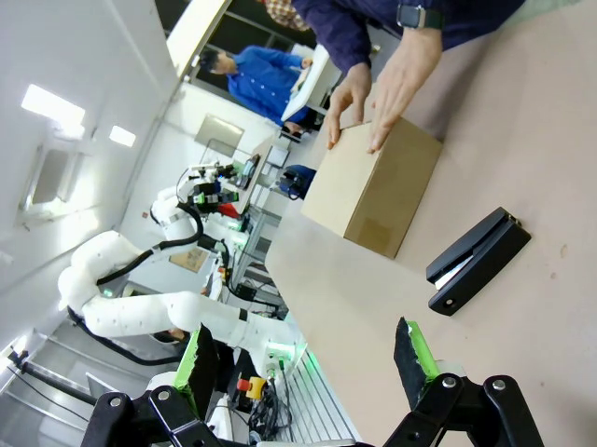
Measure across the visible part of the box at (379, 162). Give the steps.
Physical size ≈ 17.7 cm
Edges: (345, 238), (400, 119)
Size in the image = √((400 - 345)² + (238 - 119)²) = 131 px
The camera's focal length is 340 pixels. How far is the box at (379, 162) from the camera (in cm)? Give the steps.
Depth = focal length · physical size / size in the image = 340 · 17.7 / 131 = 45.9 cm
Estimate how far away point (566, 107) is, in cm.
24.7
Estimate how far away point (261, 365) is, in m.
0.951
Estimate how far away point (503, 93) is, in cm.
34.8
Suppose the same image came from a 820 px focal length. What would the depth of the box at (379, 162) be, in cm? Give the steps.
Depth = focal length · physical size / size in the image = 820 · 17.7 / 131 = 110.8 cm
